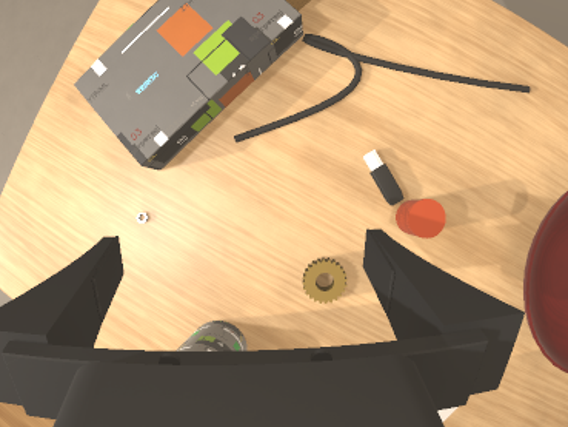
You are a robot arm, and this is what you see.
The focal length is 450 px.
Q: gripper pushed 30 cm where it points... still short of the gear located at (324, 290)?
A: no
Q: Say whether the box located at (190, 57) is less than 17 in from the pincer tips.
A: yes
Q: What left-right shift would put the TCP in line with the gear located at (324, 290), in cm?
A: right: 7.3 cm
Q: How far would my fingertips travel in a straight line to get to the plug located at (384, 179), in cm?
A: approx. 24.0 cm
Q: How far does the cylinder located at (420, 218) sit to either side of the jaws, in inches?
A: right: 5.5 in
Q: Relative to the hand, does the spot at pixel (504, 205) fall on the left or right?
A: right
